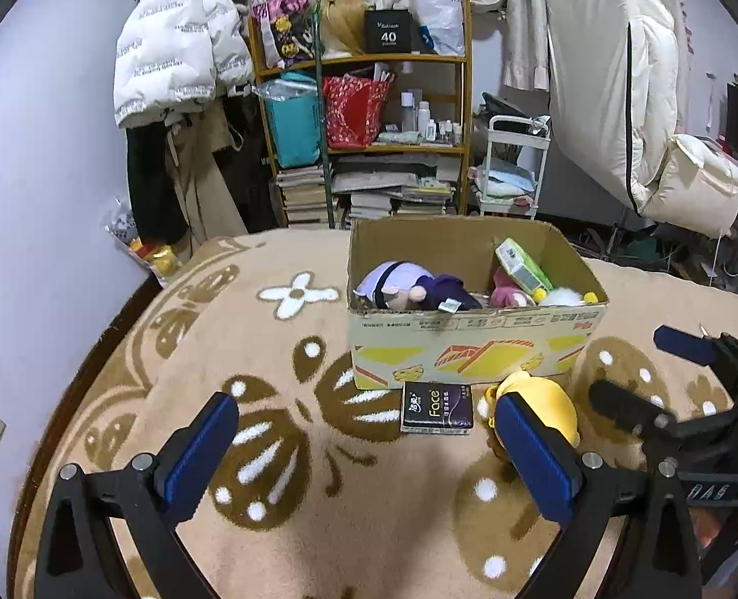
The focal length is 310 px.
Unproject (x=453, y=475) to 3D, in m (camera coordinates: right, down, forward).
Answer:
(0.074, 0.153, 0.231)

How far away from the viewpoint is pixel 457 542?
0.19m

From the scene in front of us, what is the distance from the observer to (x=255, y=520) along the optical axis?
20.3 cm

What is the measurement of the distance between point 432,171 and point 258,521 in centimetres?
113.3

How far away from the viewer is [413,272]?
9.70 inches

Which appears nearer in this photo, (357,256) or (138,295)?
(357,256)

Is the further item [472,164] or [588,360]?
[472,164]

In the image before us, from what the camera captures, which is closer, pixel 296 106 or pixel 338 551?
pixel 338 551

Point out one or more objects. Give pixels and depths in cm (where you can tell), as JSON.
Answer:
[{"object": "white cart", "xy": [514, 169], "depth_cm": 91.7}, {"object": "open cardboard box", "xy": [471, 352], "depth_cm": 25.6}, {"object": "white duvet", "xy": [622, 105]}, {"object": "dark tissue pack", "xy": [438, 407], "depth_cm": 25.6}, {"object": "cluttered shelf", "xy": [365, 130], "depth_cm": 91.0}, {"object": "green tissue pack", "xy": [522, 269], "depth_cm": 30.3}]

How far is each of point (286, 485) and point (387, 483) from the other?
88mm

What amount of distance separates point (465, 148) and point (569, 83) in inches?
17.31

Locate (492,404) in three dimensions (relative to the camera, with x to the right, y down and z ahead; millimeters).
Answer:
(123, 103, 277)

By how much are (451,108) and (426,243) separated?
0.96m

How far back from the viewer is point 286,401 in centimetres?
28.7

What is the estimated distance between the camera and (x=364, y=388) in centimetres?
29.2

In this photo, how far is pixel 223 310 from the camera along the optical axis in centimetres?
39.0

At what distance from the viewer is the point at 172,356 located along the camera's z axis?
326 mm

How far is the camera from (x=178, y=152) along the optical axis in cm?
79.3
